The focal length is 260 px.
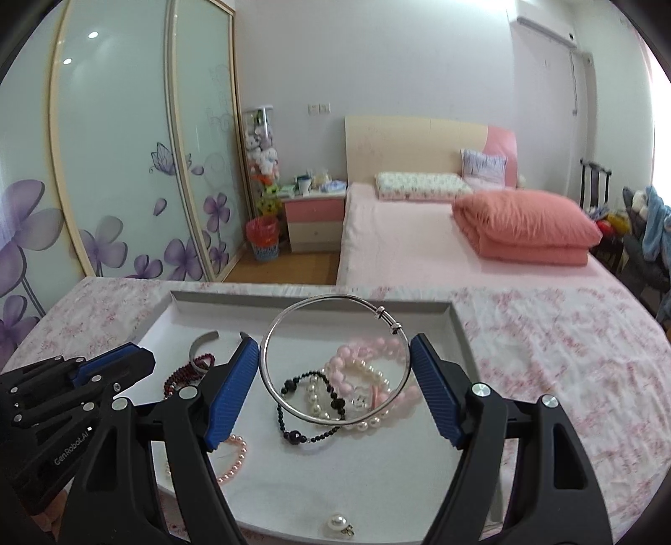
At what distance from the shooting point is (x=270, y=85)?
1673 millimetres

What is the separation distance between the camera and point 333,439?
0.160 meters

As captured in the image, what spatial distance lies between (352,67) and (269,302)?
2104mm

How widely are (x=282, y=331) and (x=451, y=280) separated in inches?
29.96

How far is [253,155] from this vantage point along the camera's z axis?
180.7cm

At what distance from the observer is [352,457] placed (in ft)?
0.481

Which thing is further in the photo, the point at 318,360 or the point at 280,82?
the point at 280,82

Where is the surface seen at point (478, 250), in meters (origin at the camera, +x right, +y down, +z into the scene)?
(0.623, -0.097, 1.004)

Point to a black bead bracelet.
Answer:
(306, 424)

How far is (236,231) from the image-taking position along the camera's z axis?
198.4cm

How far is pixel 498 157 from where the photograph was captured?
1.671 metres

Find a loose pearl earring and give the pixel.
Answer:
[338, 522]

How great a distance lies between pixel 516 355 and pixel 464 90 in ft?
7.369

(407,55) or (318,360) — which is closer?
(318,360)

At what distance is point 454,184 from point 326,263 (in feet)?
3.568

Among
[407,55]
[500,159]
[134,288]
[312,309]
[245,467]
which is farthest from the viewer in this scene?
[500,159]

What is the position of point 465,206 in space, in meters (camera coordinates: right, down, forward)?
(0.663, -0.337, 1.167)

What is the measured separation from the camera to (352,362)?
0.673ft

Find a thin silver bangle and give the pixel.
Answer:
(269, 369)

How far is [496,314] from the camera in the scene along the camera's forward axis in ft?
0.855
